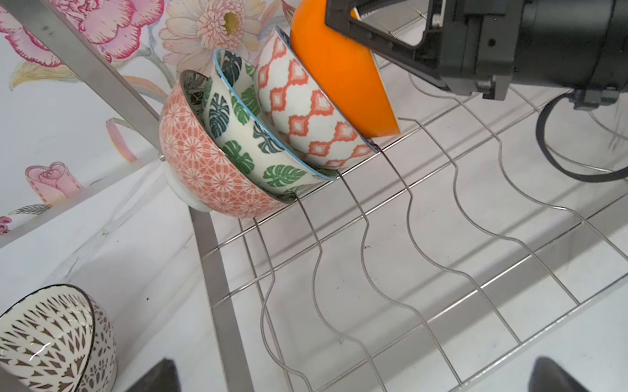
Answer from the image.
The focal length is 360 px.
depth order the pink geometric bowl at (205, 161) vs pixel (208, 353) - farther - Pixel (208, 353)
the dish rack at (485, 226) depth value - 26.2 cm
sensor-to-red-lattice bowl at (309, 111) distance - 22.6 cm
the pink geometric bowl at (205, 161) → the green-leaf bowl at (249, 132) length - 3.2 cm
farther one between the green-leaf bowl at (249, 132) and pixel (12, 217) - Pixel (12, 217)
